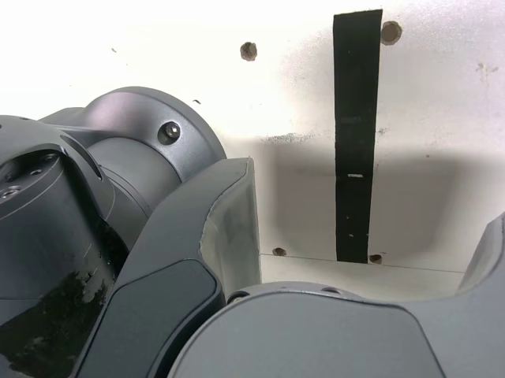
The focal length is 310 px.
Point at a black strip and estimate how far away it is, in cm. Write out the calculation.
Pixel: (355, 133)
Opposite edges: (335, 134), (374, 136)
Apparent size = √((374 - 335)² + (136 - 134)²) = 39 px
True size ≈ 2.0 cm
Distance = focal length · true size / apparent size = 310 · 2.0 / 39 = 15.9 cm
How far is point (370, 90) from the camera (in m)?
0.146
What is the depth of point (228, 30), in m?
0.147
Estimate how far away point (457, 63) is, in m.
0.131
